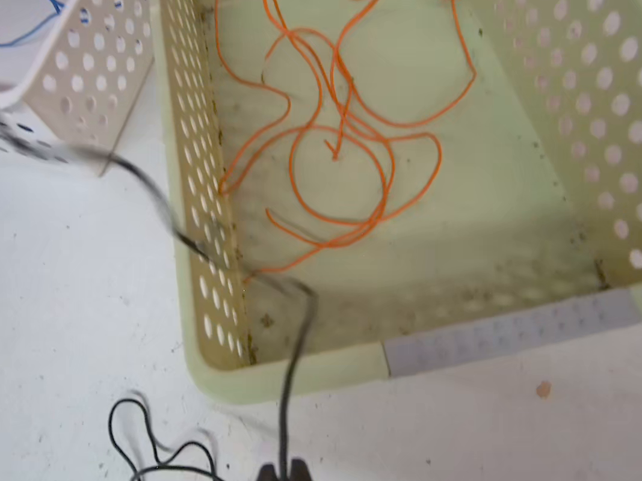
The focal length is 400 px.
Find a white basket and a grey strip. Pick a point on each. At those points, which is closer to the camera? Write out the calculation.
White basket: pixel (65, 82), depth: about 21.7 cm
Grey strip: pixel (490, 338), depth: about 12.8 cm
Depths: 12.8 < 21.7
Closer: grey strip
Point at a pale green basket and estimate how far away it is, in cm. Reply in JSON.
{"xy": [611, 207], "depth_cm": 19.5}
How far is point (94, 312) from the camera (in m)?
0.237
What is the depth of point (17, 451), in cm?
21.5
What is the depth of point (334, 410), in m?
0.203
